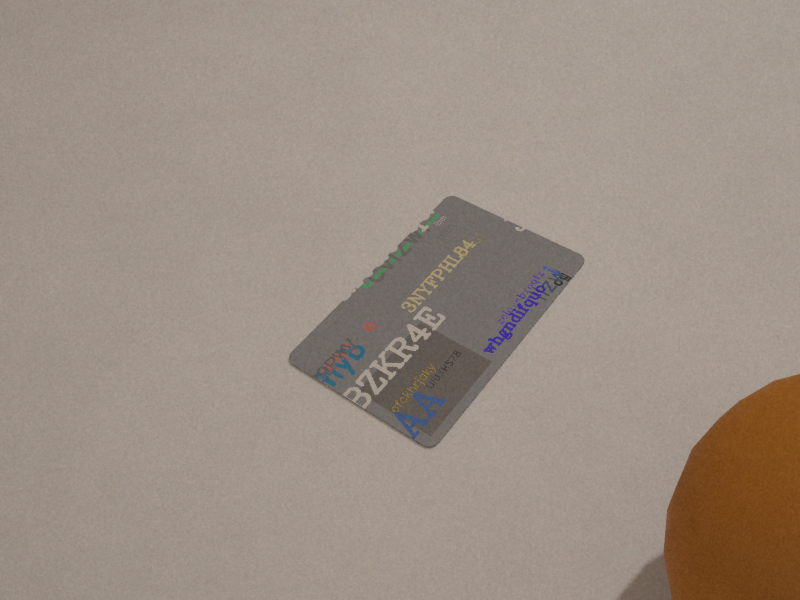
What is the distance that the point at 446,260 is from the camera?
28.0cm

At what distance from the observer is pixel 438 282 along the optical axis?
275 mm

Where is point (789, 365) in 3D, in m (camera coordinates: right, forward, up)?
(0.112, 0.248, -0.019)

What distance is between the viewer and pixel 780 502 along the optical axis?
0.151 meters

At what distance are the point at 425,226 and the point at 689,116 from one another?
112 millimetres

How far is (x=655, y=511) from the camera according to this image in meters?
0.222

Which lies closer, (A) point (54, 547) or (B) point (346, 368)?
(A) point (54, 547)

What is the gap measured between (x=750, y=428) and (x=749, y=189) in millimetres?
152

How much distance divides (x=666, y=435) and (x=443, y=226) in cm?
10.0

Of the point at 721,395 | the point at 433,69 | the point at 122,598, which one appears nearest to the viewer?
the point at 122,598

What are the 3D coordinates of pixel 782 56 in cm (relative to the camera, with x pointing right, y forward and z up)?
(15.1, 34.2, 9.6)

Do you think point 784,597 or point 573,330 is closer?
point 784,597

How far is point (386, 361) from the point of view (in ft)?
0.839

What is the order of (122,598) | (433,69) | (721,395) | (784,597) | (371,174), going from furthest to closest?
1. (433,69)
2. (371,174)
3. (721,395)
4. (122,598)
5. (784,597)

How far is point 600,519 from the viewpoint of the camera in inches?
8.71

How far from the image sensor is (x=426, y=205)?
29.9 centimetres

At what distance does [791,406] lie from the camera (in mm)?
164

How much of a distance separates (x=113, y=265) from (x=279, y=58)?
0.401 feet

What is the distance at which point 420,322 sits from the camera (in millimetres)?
265

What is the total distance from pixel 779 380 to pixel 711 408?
61 millimetres

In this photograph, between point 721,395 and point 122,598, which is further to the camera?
point 721,395

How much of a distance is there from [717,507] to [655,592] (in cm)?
5.7

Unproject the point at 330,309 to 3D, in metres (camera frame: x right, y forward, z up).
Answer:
(-0.022, 0.271, -0.003)
